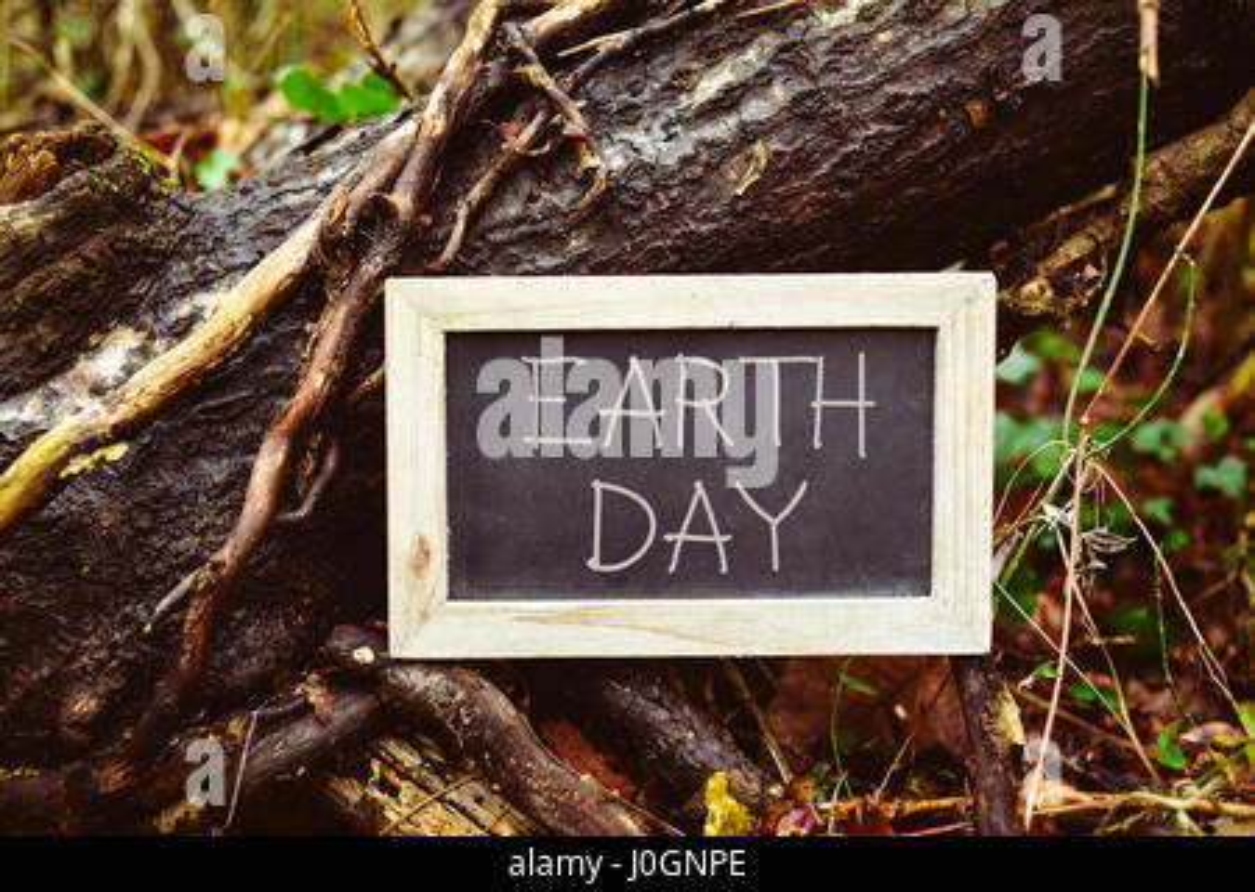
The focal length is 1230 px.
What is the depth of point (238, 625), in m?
0.518
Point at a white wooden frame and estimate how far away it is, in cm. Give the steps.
Pixel: (693, 620)
Edges: (391, 475), (988, 458)
Size in the image = √((988 - 391)² + (475 - 458)²) = 597 px
Physical size ≈ 24.9 cm
Distance = focal length · physical size / size in the image = 1230 · 24.9 / 597 = 51.3 cm
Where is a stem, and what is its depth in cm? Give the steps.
Pixel: (1119, 260)
Edges: (1069, 439), (1144, 73)
Size in the image = √((1144 - 1069)² + (439 - 73)²) = 374 px
Physical size ≈ 15.6 cm
Distance = focal length · physical size / size in the image = 1230 · 15.6 / 374 = 51.3 cm
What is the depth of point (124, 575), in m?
0.506
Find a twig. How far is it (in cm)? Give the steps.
Pixel: (1066, 631)
Edges: (1027, 829), (1083, 427)
Size in the image = √((1083 - 1027)² + (829 - 427)²) = 406 px
Physical size ≈ 16.5 cm
Distance = focal length · physical size / size in the image = 1230 · 16.5 / 406 = 50.0 cm
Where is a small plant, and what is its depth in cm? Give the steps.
Pixel: (338, 98)
Edges: (274, 82), (402, 101)
Size in the image = √((402 - 274)² + (101 - 82)²) = 129 px
Physical size ≈ 7.3 cm
Distance = focal length · physical size / size in the image = 1230 · 7.3 / 129 = 69.6 cm
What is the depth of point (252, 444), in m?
0.518
